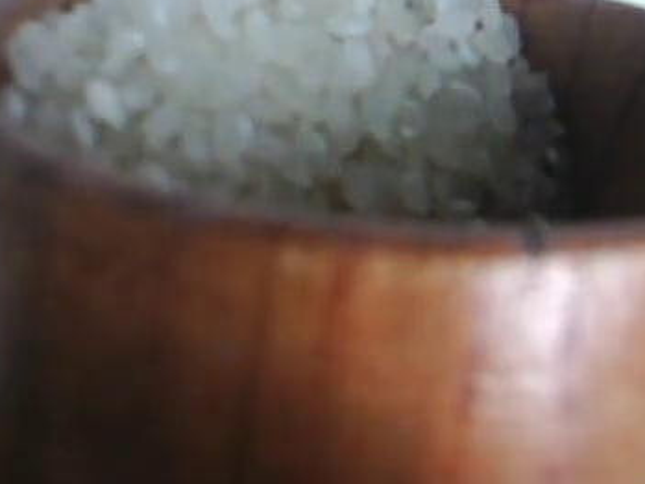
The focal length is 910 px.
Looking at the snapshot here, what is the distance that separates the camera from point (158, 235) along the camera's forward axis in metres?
0.053

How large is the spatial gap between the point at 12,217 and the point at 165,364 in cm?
1.4

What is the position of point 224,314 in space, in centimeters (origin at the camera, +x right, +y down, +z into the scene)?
(-0.6, 0.4, 5.4)

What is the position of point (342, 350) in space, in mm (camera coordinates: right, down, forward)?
(1, 6, 53)

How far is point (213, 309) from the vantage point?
0.176 ft

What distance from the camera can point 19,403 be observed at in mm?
62

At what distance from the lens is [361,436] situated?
0.055 metres

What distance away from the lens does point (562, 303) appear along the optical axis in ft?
0.174

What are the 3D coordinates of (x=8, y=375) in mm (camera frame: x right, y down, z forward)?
(-21, 9, 61)

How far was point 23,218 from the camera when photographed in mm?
57

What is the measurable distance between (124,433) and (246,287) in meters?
0.013

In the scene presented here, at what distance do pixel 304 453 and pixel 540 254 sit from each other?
0.061 feet

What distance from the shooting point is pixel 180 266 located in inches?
2.11

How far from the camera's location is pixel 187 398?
0.184ft

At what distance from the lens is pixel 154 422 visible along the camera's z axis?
0.057 meters

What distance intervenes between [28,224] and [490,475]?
3.2 cm

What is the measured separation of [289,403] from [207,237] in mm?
11
